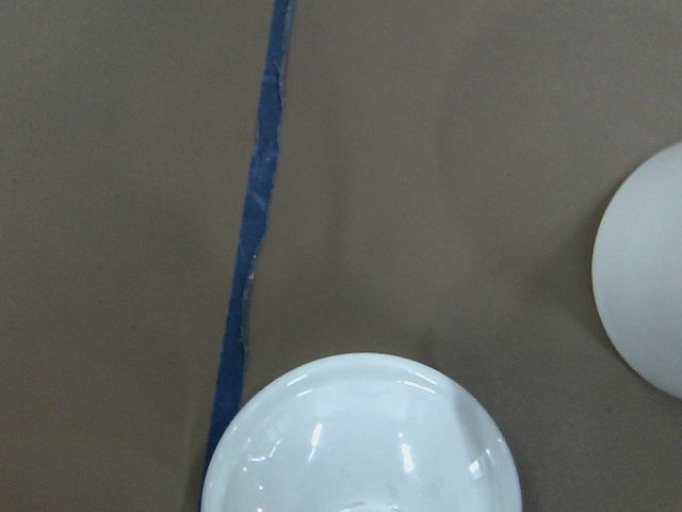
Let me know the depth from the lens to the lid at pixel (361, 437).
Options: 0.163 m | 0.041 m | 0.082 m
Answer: 0.163 m
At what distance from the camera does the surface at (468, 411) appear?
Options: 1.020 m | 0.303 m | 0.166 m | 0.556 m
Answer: 0.166 m
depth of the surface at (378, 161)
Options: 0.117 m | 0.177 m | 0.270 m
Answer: 0.177 m
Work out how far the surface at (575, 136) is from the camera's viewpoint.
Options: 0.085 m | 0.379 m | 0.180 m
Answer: 0.180 m
